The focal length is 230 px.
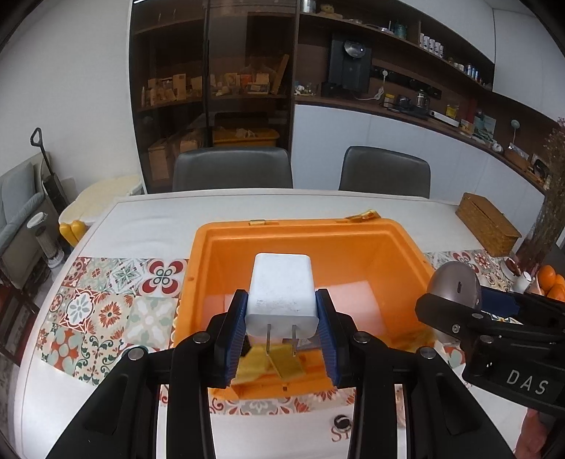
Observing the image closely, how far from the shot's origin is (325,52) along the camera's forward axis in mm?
1075

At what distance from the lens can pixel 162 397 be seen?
0.689ft

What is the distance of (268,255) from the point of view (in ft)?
0.449

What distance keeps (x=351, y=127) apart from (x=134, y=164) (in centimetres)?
145.1

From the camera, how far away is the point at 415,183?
2.391 feet

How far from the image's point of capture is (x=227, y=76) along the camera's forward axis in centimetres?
108.2

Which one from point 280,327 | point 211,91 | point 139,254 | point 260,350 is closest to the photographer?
point 280,327

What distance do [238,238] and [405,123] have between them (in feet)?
3.840

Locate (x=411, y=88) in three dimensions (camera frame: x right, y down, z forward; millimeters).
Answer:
(939, -1041, 1208)

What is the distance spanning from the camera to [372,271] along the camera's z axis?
36.3cm

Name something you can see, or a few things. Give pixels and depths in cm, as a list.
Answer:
- silver case (454,287): 11.0 cm
- orange box (302,224): 29.8 cm
- white plug charger (282,283): 12.0 cm

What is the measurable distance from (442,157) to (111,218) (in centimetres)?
170.1

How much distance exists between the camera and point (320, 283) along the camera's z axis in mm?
366

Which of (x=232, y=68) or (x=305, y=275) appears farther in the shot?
(x=232, y=68)

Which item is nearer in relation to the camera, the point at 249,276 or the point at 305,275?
the point at 305,275

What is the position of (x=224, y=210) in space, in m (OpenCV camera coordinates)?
(-0.152, -0.051, 0.581)

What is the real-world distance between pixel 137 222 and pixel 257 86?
917mm

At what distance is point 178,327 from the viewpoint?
0.167 metres
